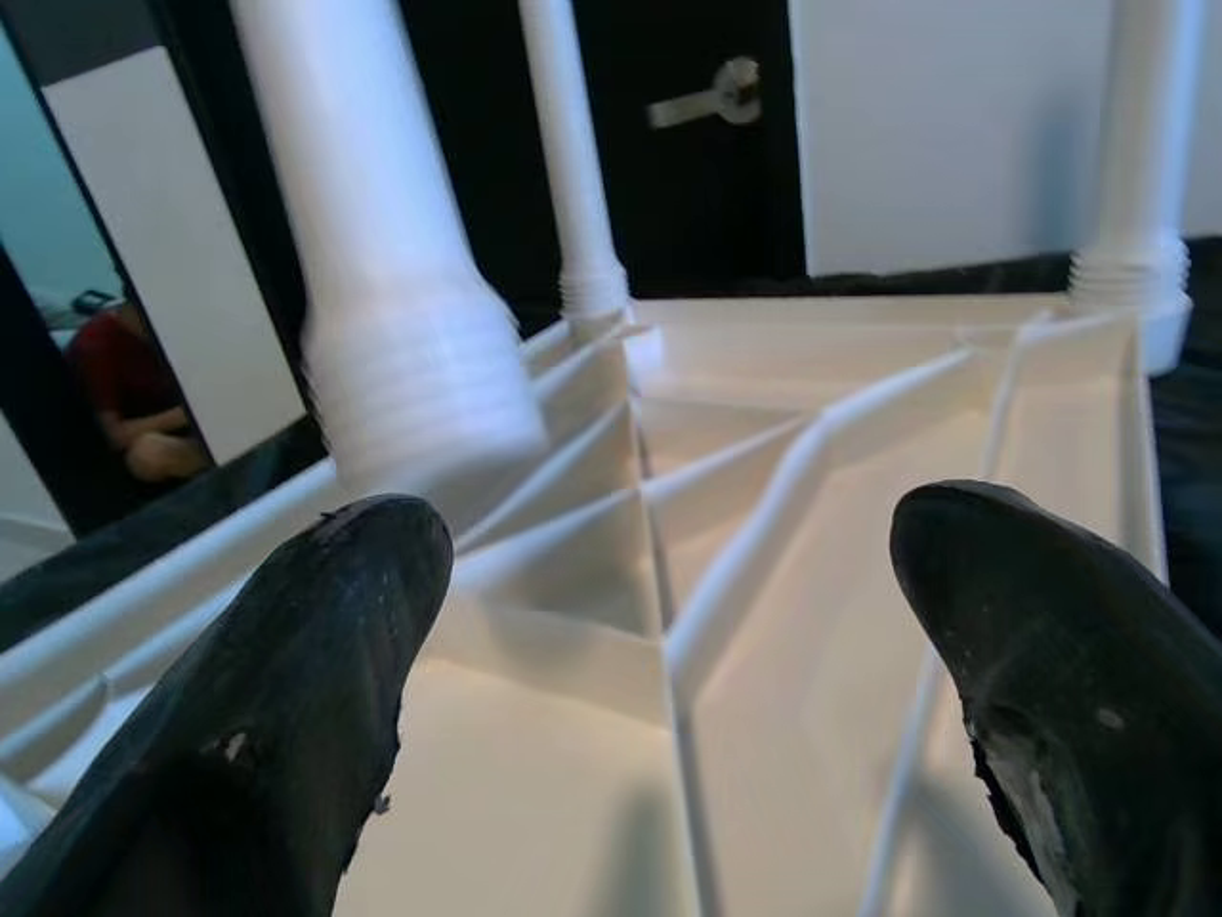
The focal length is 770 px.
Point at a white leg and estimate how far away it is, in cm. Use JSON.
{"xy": [592, 272], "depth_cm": 56.4}
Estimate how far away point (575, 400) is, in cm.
47.7
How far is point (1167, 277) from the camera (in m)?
0.385
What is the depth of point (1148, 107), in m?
0.375
